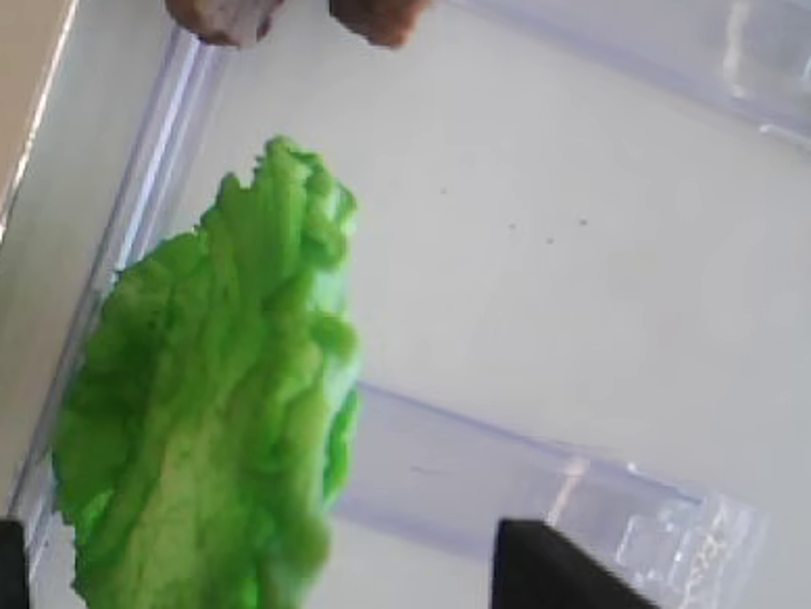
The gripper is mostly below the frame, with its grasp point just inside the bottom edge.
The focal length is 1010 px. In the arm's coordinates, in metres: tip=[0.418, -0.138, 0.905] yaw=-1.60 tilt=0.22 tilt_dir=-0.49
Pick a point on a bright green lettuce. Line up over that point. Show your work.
Bright green lettuce: at (180, 457)
Spot straight below the gripper: (258, 587)
Gap right in the image ≈ -0.008 m
Gap up in the image ≈ 0.001 m
Image right, in the arm's axes = (cos(yaw), sin(yaw)) = (cos(-1.60), sin(-1.60)) = (-0.029, -1.000)
Image up, in the arm's axes = (-sin(yaw), cos(yaw)) = (1.000, -0.029)
Move = gap right × image right + gap up × image up = -0.008 × (-0.029, -1.000) + 0.001 × (1.000, -0.029) = (0.001, 0.008) m
New position = tip + move = (0.418, -0.138) + (0.001, 0.008) = (0.419, -0.130) m
Distance to move = √(0.001² + 0.008²) = 0.008 m
Lined up before the move (within 0.02 m)? 0.008 < 0.02, so yes
